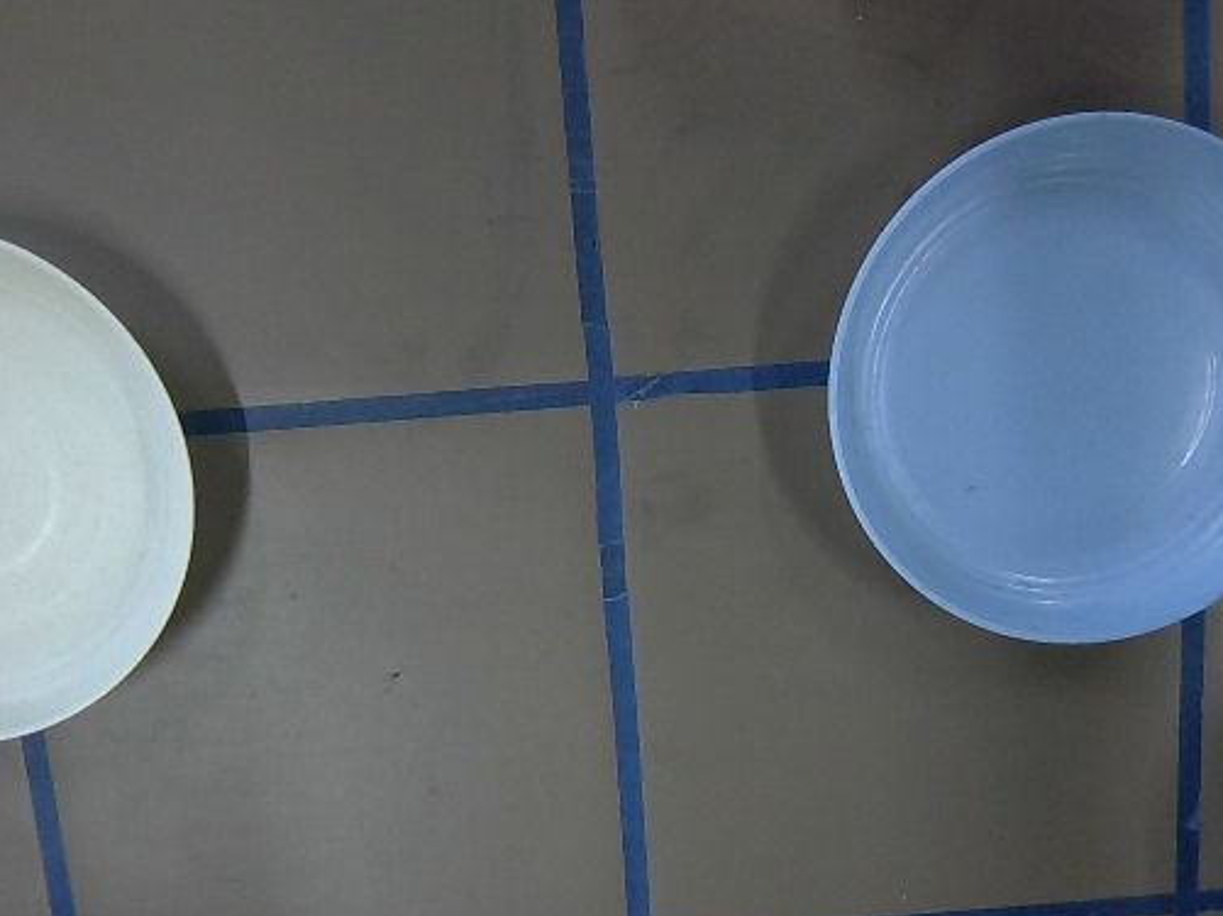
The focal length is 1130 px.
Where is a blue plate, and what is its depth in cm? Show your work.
Pixel: (1092, 365)
Edges: (1089, 116), (1089, 641)
Apparent size = 641 - 116 = 525 px
Physical size: about 20.2 cm
Distance from the camera = focal length * physical size / apparent size = 1130 * 20.2 / 525 = 43.5 cm
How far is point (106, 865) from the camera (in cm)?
48.4
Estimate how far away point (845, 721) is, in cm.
47.9
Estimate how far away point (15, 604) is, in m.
0.458
